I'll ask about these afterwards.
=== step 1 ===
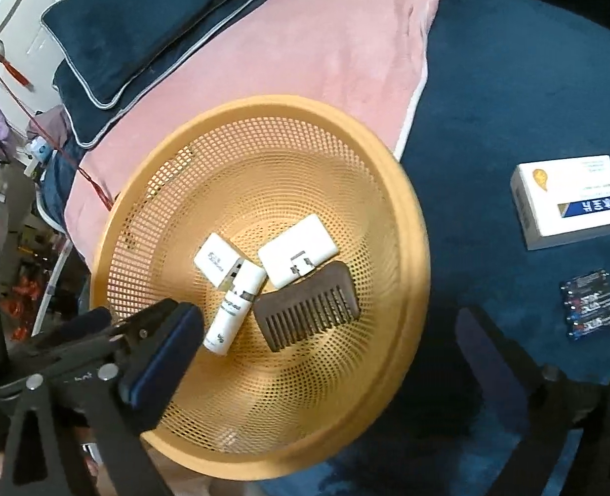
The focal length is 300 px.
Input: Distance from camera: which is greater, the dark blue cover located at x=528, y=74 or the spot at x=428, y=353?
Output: The dark blue cover located at x=528, y=74.
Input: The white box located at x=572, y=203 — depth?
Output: 16.0 centimeters.
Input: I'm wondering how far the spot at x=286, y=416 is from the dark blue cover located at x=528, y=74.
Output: 43.2 centimeters.
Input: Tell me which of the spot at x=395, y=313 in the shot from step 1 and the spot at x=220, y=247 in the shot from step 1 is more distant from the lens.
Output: The spot at x=220, y=247 in the shot from step 1.
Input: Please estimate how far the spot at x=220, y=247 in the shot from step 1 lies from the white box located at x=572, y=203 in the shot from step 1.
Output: 30.6 centimeters.
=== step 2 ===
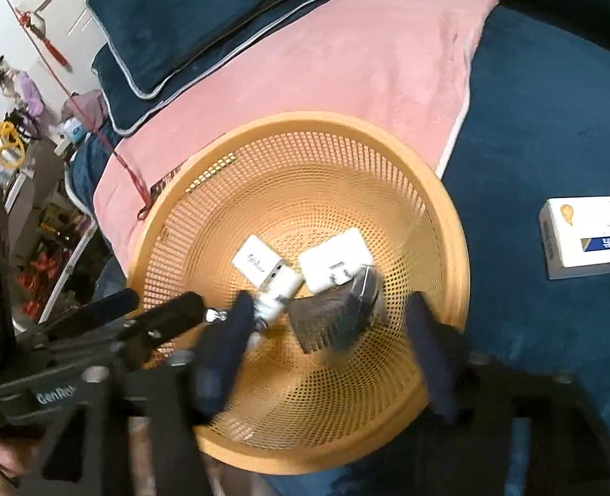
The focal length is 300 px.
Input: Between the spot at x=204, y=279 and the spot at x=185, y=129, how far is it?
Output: 31.5 centimeters.
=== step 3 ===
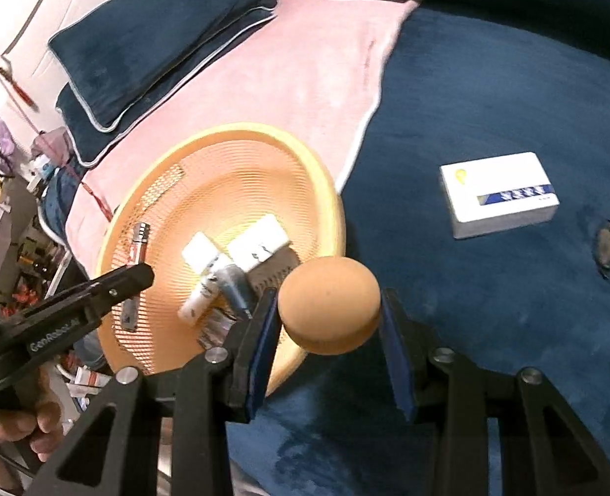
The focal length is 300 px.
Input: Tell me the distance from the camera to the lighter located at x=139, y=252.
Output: 20.3 centimeters.
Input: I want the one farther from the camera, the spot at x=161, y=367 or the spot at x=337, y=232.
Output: The spot at x=161, y=367.
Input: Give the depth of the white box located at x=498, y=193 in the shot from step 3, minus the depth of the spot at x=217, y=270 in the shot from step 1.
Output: -4.8 centimeters.
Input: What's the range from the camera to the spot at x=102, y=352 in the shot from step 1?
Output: 10.8 centimeters.
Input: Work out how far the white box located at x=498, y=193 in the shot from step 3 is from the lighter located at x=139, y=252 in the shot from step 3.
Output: 29.8 centimeters.
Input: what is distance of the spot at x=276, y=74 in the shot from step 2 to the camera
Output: 46.8 centimeters.
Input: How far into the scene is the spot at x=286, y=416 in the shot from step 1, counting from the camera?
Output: 20.3 centimeters.
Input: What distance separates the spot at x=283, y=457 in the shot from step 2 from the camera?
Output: 14.9 centimeters.
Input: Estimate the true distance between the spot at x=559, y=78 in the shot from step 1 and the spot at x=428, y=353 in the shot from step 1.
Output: 35.0 centimeters.
